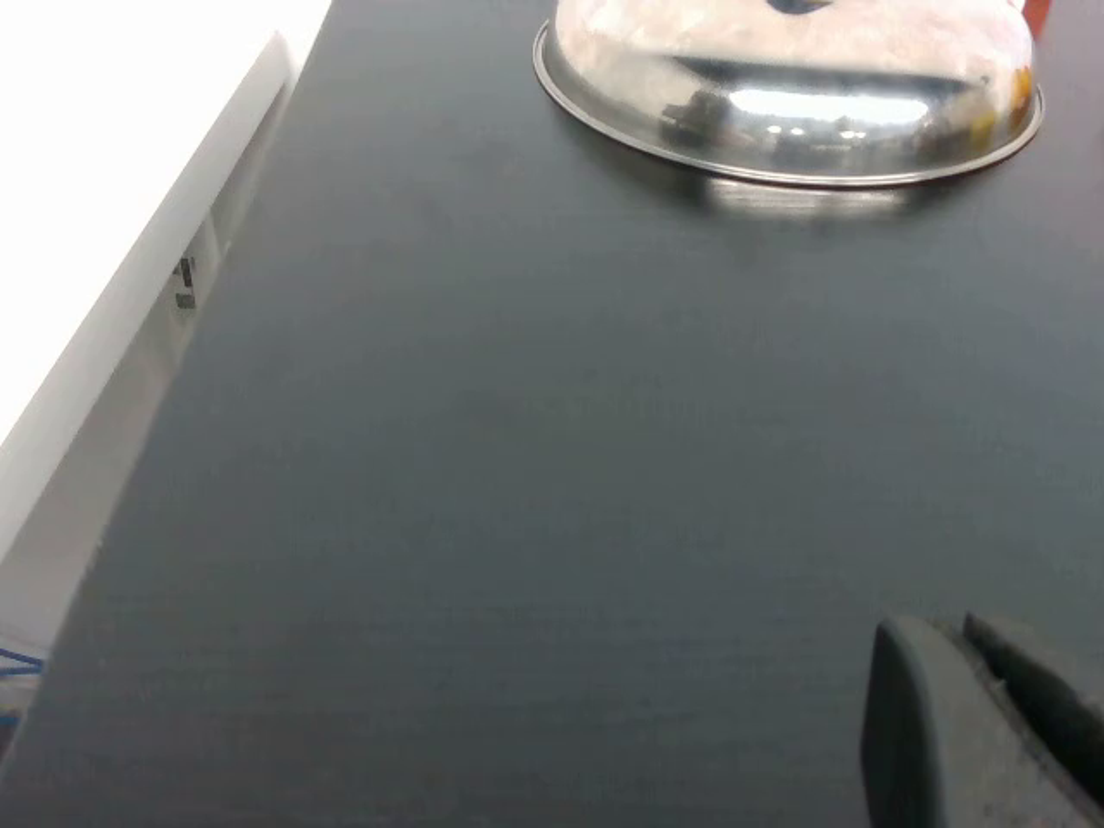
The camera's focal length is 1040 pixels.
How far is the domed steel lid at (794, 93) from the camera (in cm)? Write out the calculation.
Physical size ≈ 21.1 cm
Opposite edges: (551, 93), (1039, 93)
Apparent size = 1039 - 551 = 488 px
Depth = focal length · physical size / apparent size = 1040 · 21.1 / 488 = 45.0 cm
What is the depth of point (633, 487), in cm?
28.0
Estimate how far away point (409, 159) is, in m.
0.414
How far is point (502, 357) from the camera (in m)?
0.320
